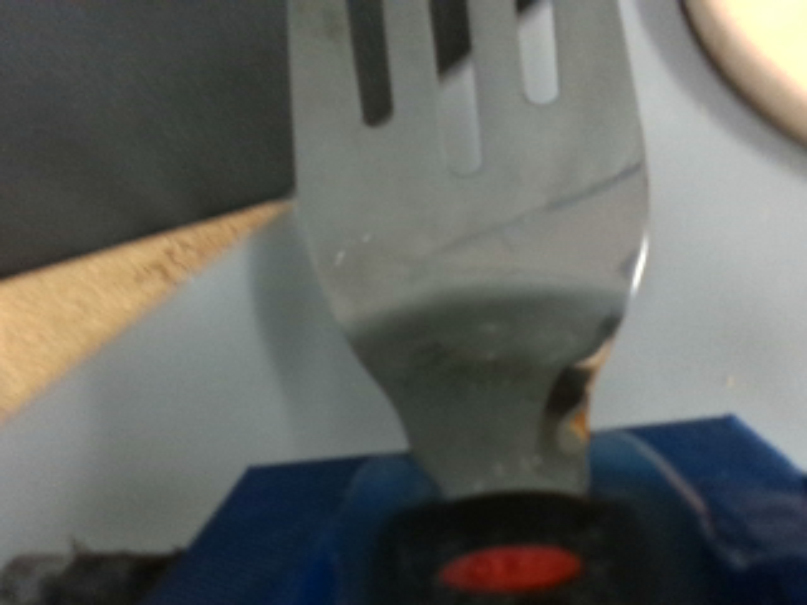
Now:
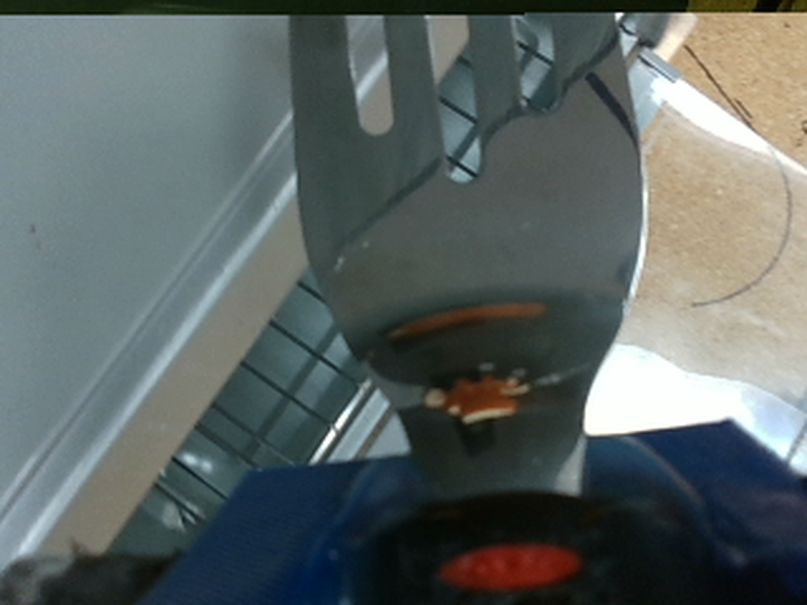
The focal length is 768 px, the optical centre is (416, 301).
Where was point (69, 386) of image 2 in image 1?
out of view
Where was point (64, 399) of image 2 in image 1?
out of view
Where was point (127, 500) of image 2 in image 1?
out of view
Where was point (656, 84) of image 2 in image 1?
out of view
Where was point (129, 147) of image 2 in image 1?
out of view
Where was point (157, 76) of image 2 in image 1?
out of view
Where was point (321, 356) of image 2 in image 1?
out of view
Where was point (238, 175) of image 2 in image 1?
out of view
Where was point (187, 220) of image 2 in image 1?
out of view
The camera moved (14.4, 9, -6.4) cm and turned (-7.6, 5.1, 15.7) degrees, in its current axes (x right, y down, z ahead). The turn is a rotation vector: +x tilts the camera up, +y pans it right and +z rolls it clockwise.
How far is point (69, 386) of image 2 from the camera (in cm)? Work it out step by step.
In image 1: out of view, so can't triangulate
Depth ≈ 16.8 cm
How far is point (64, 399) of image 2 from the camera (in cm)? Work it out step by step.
In image 1: out of view, so can't triangulate
Depth ≈ 16.8 cm
